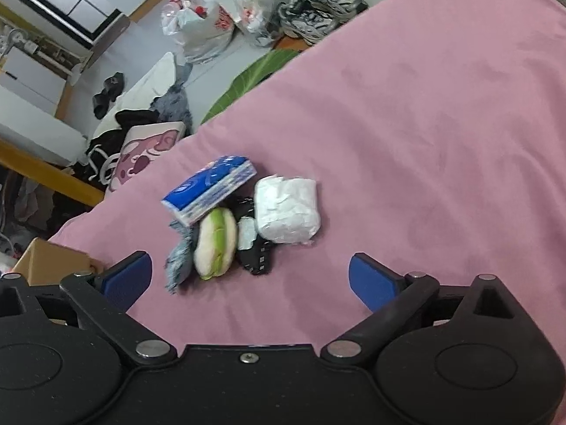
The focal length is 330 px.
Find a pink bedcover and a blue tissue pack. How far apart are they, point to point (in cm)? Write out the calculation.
Pink bedcover: pixel (437, 119), depth ≈ 18.4 cm
Blue tissue pack: pixel (209, 186), depth ≈ 24.4 cm
Offset across the image ≈ 15.8 cm
Depth offset = 24.4 − 18.4 = 6.0 cm
Distance = √(offset across the image² + depth offset²) = √(15.8² + 6.0²) = 16.9 cm
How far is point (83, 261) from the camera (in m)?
0.328
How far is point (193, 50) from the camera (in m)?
1.209
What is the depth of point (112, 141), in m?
1.228
